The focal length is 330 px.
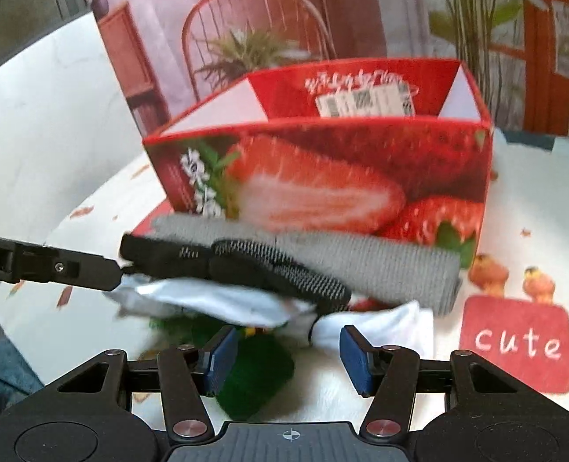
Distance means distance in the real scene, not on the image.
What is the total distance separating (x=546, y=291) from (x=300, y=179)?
0.230 metres

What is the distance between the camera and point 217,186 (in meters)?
0.304

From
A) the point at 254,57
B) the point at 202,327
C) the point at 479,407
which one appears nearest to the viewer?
the point at 479,407

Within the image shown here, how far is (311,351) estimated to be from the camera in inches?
8.98

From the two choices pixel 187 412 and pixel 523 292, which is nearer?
pixel 187 412

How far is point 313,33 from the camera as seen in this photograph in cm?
61.9

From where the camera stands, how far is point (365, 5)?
1.738 ft

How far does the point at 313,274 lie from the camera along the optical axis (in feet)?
0.799

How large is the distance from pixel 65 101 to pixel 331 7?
1040 millimetres

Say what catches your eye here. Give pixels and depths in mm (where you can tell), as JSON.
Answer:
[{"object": "white cloth", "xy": [224, 300]}, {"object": "black cloth", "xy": [250, 264], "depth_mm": 253}, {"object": "grey cloth", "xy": [391, 269], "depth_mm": 223}]

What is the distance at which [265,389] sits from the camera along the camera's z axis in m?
0.210

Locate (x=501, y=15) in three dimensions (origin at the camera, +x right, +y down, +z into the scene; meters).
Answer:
(0.395, -0.410, 0.408)

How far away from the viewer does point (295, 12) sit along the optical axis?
1.962 ft

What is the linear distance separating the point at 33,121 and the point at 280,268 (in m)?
1.278

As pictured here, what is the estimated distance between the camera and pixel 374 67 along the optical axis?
1.244 ft

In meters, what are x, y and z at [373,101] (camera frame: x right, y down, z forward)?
(0.118, -0.177, 0.409)

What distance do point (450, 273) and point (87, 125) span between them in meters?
1.340

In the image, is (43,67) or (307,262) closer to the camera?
(307,262)
